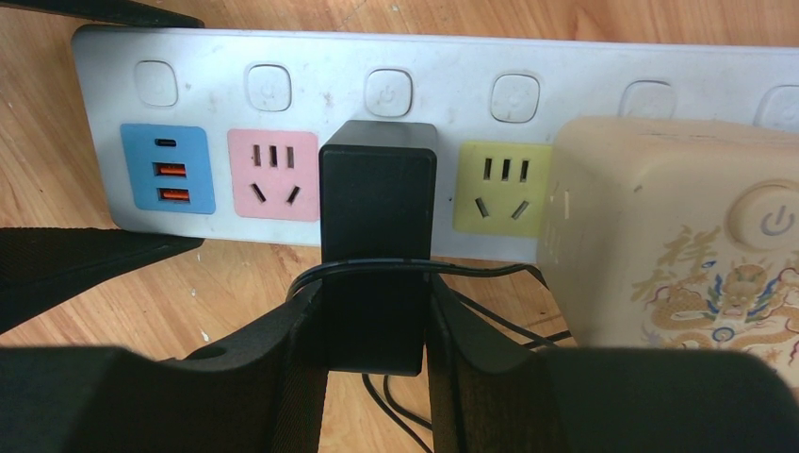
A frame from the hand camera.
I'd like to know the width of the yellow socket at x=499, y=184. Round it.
The width of the yellow socket at x=499, y=184 is 3 centimeters.
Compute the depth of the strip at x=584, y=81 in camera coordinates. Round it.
The strip at x=584, y=81 sits 13 centimeters from the camera.
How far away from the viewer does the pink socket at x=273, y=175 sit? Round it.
The pink socket at x=273, y=175 lies at roughly 15 centimeters from the camera.
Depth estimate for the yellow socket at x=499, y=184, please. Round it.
The range from the camera to the yellow socket at x=499, y=184 is 14 centimeters.
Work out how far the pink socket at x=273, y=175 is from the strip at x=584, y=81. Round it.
Going straight from the pink socket at x=273, y=175 to the strip at x=584, y=81 covers 11 centimeters.
